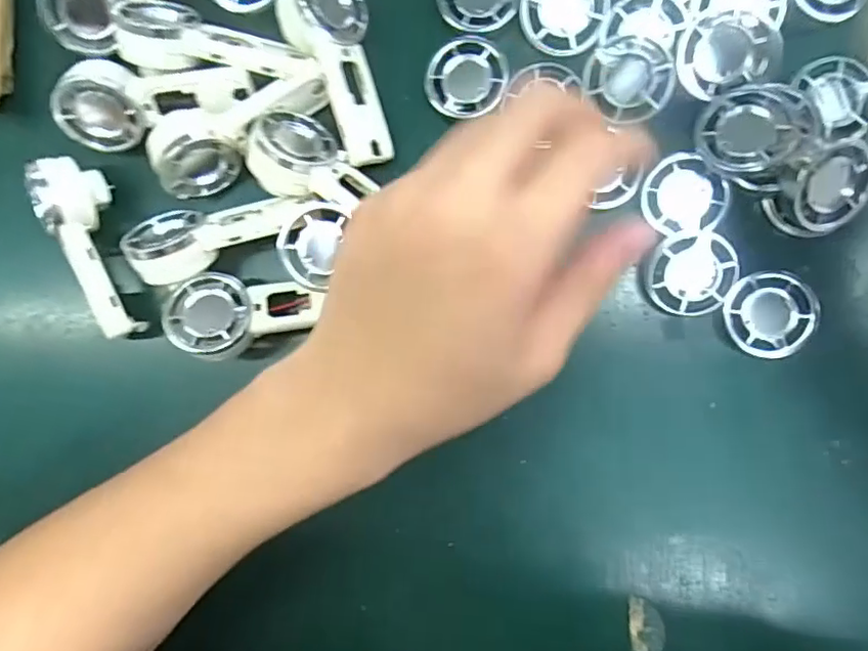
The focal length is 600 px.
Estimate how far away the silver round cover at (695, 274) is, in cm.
27.3
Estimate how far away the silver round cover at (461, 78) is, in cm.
28.6
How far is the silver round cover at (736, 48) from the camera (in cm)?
26.4
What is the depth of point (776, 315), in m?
0.269
